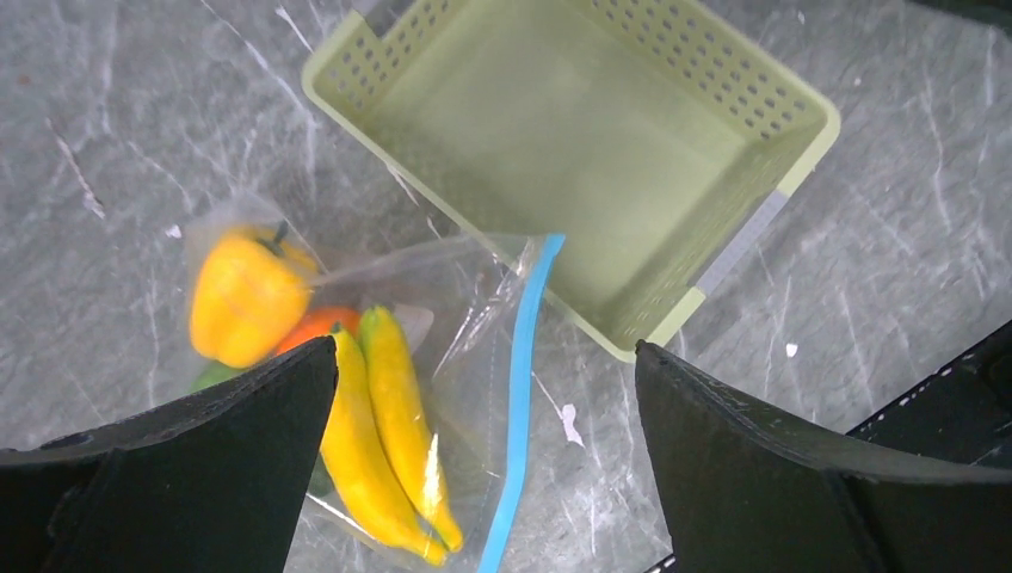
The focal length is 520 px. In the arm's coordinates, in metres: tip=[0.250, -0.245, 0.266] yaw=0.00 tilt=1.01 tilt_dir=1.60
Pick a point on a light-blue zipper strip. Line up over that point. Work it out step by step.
Light-blue zipper strip: at (525, 327)
Going straight down, the gripper lands at: (509, 351)
Gap right in the image ≈ 0.012 m
Gap up in the image ≈ 0.013 m
Image right, in the arm's axes = (cos(yaw), sin(yaw)) = (cos(0.00), sin(0.00)) = (1.000, 0.000)
Image up, in the arm's axes = (-sin(yaw), cos(yaw)) = (0.000, 1.000)
Move = gap right × image right + gap up × image up = 0.012 × (1.000, 0.000) + 0.013 × (0.000, 1.000) = (0.012, 0.013) m
Goal = tip + move = (0.250, -0.245) + (0.012, 0.013) = (0.262, -0.232) m
Length of the move = √(0.012² + 0.013²) = 0.018 m
Already lined up (within 0.02 m)? 0.018 < 0.02, so yes
